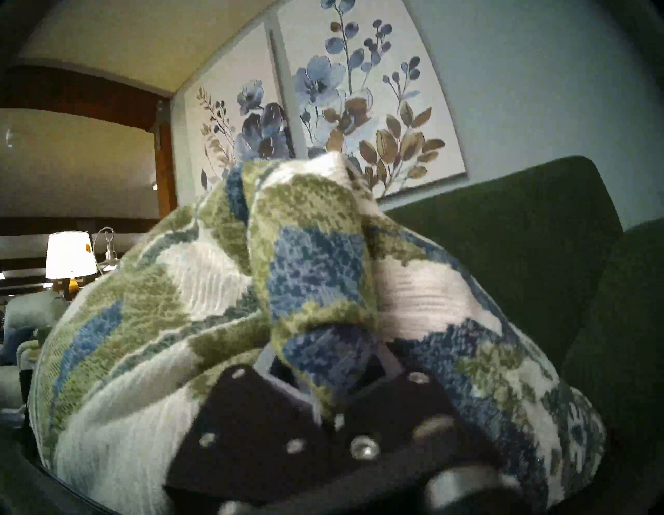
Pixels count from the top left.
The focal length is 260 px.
What's the as-the-crow-flies distance from the point at (465, 222) to the point at (152, 174)? In meters, please. Round it. Answer in JSON. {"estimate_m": 3.65}
What's the z-distance of the point at (450, 19) from the camera? In meters, please. Round it. Answer in JSON. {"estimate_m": 0.80}
which one is more distant the point at (152, 174) or the point at (465, 222)
Answer in JSON. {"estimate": "point at (152, 174)"}
i need the depth for the point at (180, 107)
In meters, please. Round it. Answer in JSON. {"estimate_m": 1.73}
The point at (470, 113) is how far from the camera? In meters, please. Round it. Answer in JSON. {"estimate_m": 0.83}
Looking at this photo, what's the depth of the point at (172, 136)? In meters, please. Round it. Answer in JSON. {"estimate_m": 1.81}
The point at (342, 55): more than 2 m from the lens or not? Answer in JSON. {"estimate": false}
Give me the direct distance from the point at (342, 55) to the point at (450, 19). In meters, please. Round it. Answer in JSON. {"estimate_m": 0.48}
